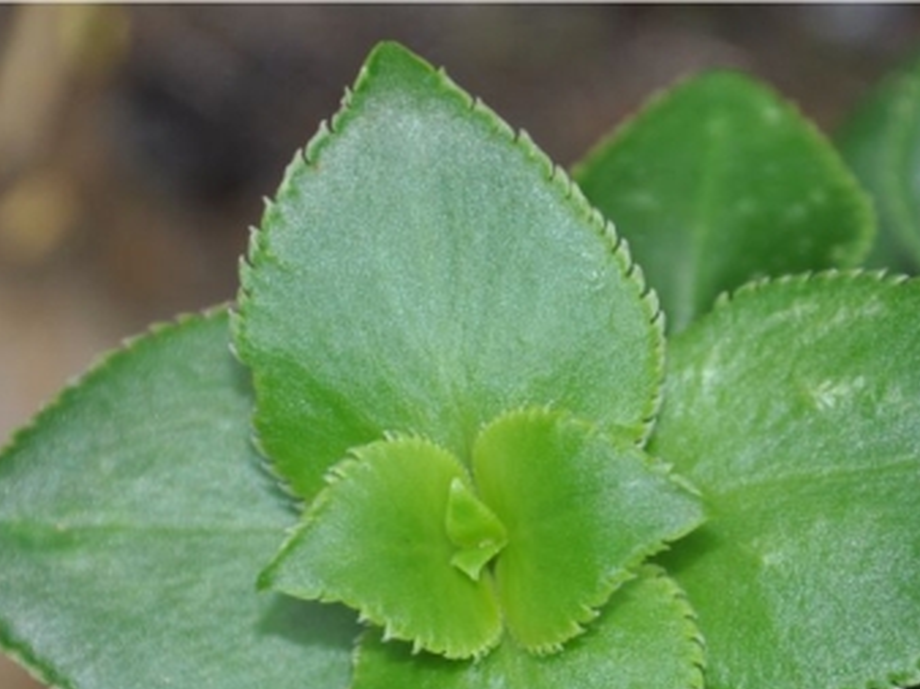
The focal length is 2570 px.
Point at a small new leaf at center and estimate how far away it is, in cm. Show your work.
Pixel: (396, 548)
Endpoints: (325, 488), (499, 638)
Span in pixels = sqrt((499 - 325)**2 + (638 - 488)**2) = 230 px
True span ~ 1.6 cm
Distance from the camera = focal length * true span / span in pixels = 2570 * 1.6 / 230 = 17.9 cm
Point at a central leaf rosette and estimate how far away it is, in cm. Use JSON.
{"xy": [472, 477], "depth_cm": 18.4}
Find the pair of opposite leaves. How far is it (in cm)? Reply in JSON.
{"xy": [518, 385], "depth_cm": 18.1}
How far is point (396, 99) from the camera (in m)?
0.17
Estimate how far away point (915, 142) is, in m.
0.23
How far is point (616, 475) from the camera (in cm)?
17.5
